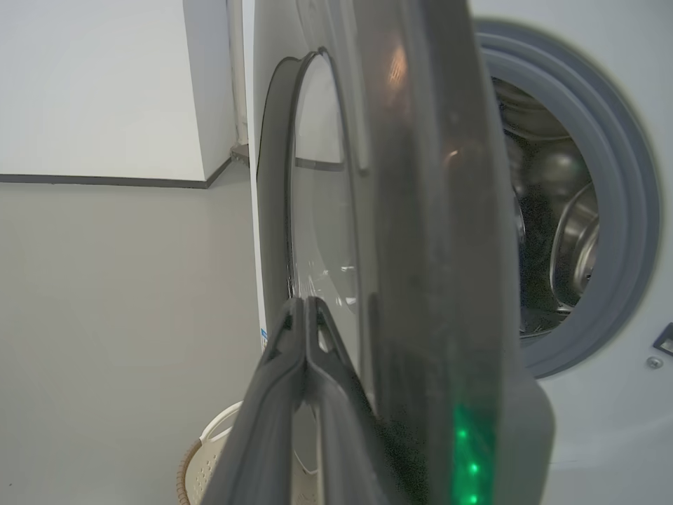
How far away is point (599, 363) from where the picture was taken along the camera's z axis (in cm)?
25.3

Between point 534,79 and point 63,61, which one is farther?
point 63,61

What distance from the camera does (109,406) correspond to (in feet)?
1.940

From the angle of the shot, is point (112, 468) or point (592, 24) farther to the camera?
point (112, 468)

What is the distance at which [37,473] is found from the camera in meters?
0.480

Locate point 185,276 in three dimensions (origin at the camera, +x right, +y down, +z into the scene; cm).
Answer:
(-44.9, 7.3, 97.7)

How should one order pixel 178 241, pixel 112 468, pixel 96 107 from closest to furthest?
pixel 112 468 < pixel 178 241 < pixel 96 107

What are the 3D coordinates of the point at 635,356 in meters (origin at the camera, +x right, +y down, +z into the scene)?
(0.190, 0.066, 0.236)

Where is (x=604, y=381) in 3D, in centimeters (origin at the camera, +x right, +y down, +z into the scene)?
(18.4, 8.9, 25.4)

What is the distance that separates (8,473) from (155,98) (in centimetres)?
139.6

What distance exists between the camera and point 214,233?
1.228m

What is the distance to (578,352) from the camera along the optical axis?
0.260 metres

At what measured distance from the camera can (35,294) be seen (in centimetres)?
83.2

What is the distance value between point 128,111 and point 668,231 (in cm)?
172.2

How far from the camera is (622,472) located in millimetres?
249

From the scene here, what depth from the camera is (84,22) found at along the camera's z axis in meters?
1.199

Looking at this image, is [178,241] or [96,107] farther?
[96,107]

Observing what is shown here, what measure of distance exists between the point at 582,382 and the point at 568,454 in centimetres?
6.3

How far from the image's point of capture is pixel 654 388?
233 mm

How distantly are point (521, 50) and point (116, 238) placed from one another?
128.2cm

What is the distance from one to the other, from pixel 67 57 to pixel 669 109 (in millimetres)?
1827

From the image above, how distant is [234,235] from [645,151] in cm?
116.6

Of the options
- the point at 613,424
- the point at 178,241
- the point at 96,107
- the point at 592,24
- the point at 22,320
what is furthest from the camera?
the point at 96,107
